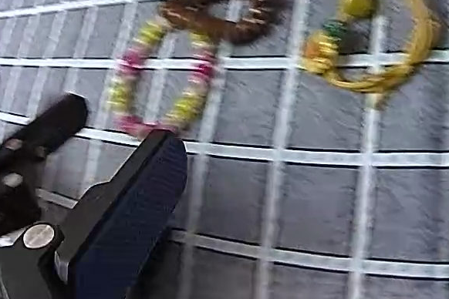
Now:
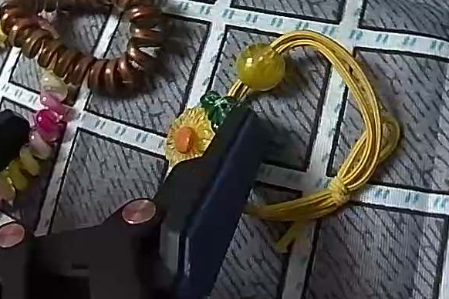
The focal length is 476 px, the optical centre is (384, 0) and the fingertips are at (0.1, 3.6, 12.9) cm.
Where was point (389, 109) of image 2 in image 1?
[432, 8]
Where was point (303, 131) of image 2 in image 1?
[365, 30]
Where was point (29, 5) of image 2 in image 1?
[179, 4]
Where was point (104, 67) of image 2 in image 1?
[240, 27]
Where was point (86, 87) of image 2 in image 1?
[226, 43]
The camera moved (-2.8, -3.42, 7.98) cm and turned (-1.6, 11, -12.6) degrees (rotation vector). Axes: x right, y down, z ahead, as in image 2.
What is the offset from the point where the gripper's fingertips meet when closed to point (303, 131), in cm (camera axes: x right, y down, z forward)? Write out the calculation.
Same point in image 1: (365, 30)
Lens distortion: small
With the camera's turn undone = (365, 30) rotated by (1.6, -11, 12.6) degrees = (268, 2)
Shift in y = 2 − 131 = -129 px
Pixels from centre = 2 − 0 = 2 px
Depth = (focal length × move down − pixels from centre × move ahead) / shift = (476 × (-3.42) − 2 × 7.98) / (-129) = (-1627.92 − 15.96) / (-129) = -1643.88 / (-129) = 12.7 cm
Right of the camera ≈ -2.2 cm
Down from the camera ≈ 3.7 cm
From the fingertips = (right, down, depth) − fingertips = (-2.2, 3.7, 12.7) − (0.1, 3.6, 12.9) = (-2.3, 0.1, -0.2) cm
Between the fingers? maybe
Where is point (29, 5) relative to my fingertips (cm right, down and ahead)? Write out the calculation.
Same point in image 1: (179, 4)
Lens distortion: too large to triangulate
Depth ≈ 12.6 cm
Right of the camera ≈ -11.8 cm
Down from the camera ≈ 0.2 cm
From the fingertips = (right, down, depth) − fingertips = (-11.8, 0.2, 12.6) − (0.1, 3.6, 12.9) = (-11.9, -3.4, -0.3) cm
Between the fingers? no
